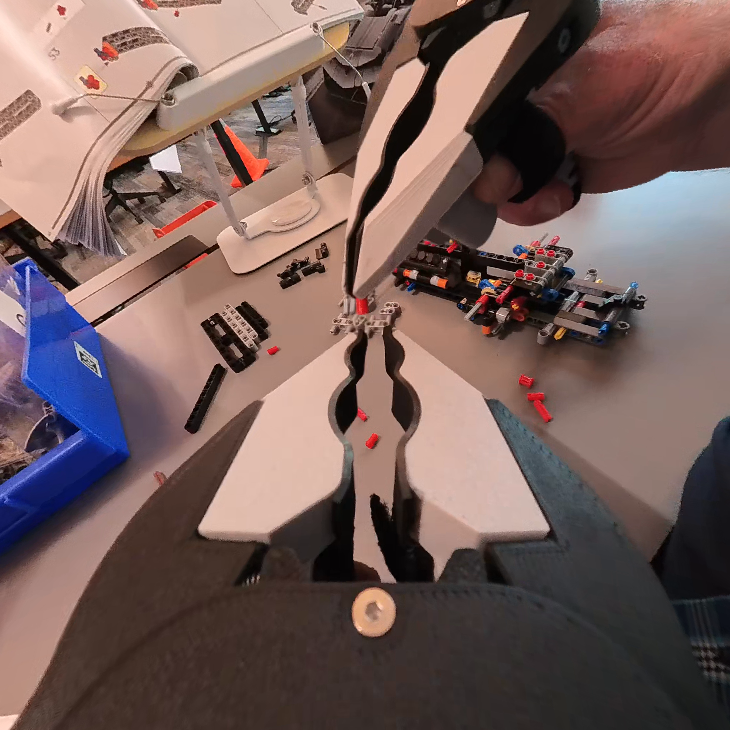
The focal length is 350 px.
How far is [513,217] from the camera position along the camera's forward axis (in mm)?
179

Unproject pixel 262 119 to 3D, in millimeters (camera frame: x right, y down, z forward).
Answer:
(-1128, -2704, 3945)

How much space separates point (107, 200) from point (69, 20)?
4.422 metres

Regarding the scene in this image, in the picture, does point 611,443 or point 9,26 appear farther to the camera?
point 9,26

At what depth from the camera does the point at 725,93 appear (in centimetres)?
13.6

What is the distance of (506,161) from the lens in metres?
0.128

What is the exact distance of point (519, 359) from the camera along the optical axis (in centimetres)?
25.1

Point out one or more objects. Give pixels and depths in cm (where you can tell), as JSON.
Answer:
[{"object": "single black beam", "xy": [205, 398], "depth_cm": 31.4}, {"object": "small grey connector assembly", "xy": [363, 320]}, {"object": "grey table", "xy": [681, 245], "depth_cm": 27.3}]

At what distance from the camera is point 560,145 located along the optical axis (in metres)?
0.131

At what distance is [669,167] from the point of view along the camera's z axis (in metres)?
0.166

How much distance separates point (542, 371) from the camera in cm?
23.9

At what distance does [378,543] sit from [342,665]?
0.168m

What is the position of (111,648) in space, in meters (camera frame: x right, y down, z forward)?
(-0.035, 0.040, 0.049)

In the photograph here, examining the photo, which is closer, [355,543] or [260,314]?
[355,543]

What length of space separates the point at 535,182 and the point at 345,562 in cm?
20.7

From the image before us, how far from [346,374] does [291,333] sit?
25.7 centimetres

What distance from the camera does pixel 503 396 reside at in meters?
0.236

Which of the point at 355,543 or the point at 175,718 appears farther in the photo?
the point at 355,543
